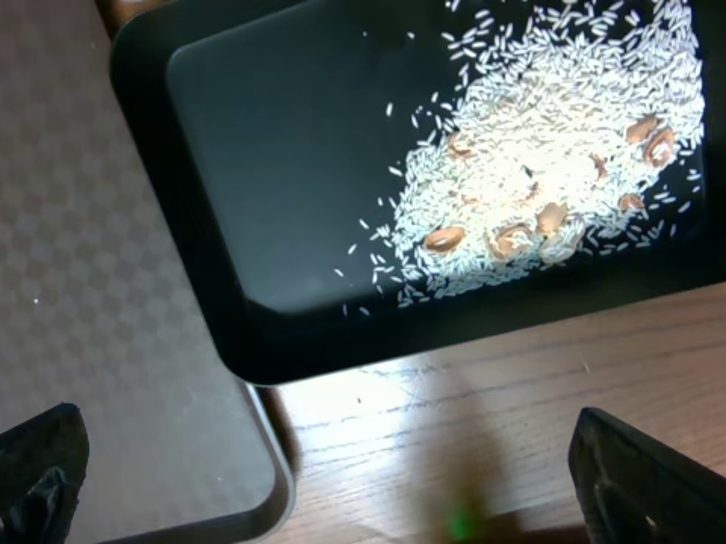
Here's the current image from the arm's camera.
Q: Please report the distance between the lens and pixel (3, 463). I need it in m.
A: 0.068
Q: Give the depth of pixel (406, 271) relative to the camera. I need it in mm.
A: 276
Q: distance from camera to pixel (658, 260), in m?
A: 0.267
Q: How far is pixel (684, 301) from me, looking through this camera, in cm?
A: 28.4
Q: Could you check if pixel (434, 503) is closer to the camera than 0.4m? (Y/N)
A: Y.
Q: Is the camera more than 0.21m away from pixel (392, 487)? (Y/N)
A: Y.
